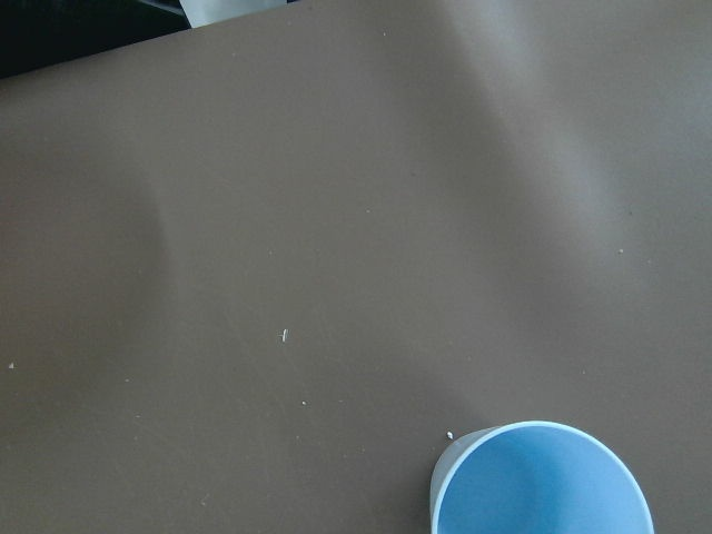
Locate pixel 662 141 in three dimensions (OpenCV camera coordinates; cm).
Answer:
(17.1, -7.2, 28.8)

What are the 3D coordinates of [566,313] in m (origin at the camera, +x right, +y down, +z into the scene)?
(0.108, 0.022, 0.267)

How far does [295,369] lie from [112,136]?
0.557 ft

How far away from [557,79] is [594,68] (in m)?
0.023

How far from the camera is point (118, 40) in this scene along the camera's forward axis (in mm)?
320

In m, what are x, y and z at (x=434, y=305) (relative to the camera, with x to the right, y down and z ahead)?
(0.041, 0.018, 0.269)

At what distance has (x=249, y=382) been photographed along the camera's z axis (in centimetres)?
26.2

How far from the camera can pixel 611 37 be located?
0.998ft

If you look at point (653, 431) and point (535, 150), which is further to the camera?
point (535, 150)

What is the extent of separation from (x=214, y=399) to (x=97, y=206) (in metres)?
0.126

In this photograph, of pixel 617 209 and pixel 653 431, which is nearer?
pixel 653 431

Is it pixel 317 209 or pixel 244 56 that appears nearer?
pixel 317 209

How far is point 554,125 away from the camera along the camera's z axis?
0.292 metres

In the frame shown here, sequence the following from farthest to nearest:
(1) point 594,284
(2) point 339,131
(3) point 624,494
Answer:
(2) point 339,131, (1) point 594,284, (3) point 624,494

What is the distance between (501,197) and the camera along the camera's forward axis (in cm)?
28.2

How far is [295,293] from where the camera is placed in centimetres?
27.2

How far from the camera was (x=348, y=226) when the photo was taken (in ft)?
0.919

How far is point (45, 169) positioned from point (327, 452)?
0.221 meters

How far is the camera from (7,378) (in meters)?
0.265

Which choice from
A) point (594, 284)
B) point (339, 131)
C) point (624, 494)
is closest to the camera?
point (624, 494)

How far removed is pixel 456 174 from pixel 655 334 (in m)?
0.132

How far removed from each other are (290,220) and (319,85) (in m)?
0.084

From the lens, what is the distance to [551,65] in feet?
0.985
